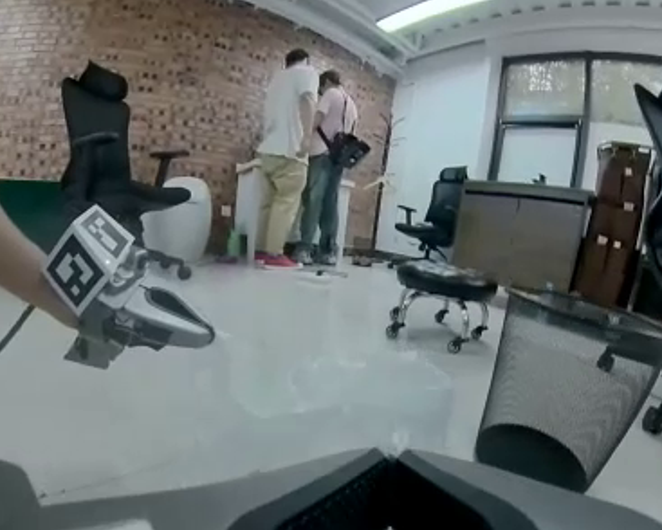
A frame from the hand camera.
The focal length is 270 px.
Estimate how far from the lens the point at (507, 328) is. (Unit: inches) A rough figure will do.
Around 11 in.

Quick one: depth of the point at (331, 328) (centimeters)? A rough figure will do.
Looks like 87 cm.

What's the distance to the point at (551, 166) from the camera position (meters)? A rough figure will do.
Roughly 2.12 m from the viewpoint.

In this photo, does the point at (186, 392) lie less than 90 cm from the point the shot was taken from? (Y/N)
Y

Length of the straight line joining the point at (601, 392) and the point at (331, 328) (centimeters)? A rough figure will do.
Roughly 76 cm.

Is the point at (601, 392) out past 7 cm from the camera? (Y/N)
Y

